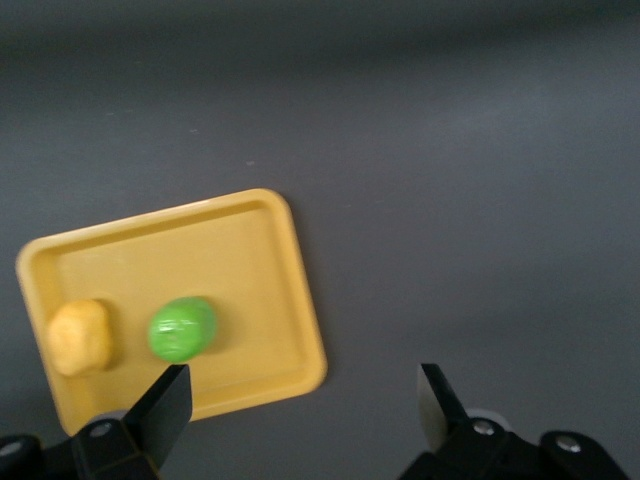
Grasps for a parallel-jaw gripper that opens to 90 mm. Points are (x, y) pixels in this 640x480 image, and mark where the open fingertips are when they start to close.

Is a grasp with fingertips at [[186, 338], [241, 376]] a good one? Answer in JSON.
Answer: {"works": false, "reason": "finger_hits_object"}

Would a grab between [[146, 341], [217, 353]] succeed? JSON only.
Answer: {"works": true}

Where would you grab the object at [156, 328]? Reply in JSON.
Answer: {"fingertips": [[155, 301], [209, 354]]}

